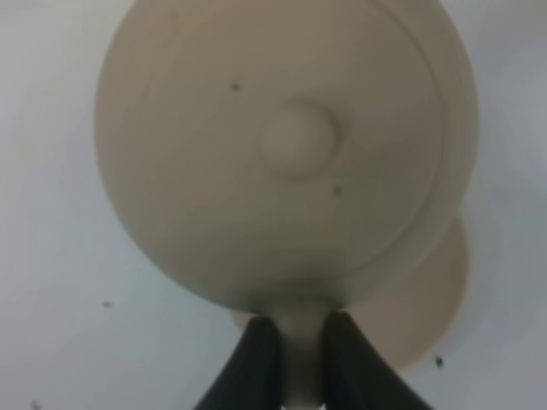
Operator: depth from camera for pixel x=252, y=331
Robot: Pixel x=252, y=331 has a depth from the camera of 10.6 cm.
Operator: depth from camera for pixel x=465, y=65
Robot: Pixel x=465, y=65 has a depth from the camera of 23.4 cm.
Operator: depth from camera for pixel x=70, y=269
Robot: Pixel x=70, y=269 has a depth from the camera of 23.6 cm.
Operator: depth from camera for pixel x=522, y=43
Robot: Pixel x=522, y=43 has a depth from the camera of 23.6 cm.
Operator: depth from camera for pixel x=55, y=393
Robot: Pixel x=55, y=393 has a depth from the camera of 24.0 cm.
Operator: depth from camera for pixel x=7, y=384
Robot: Pixel x=7, y=384 has a depth from the camera of 23.9 cm.
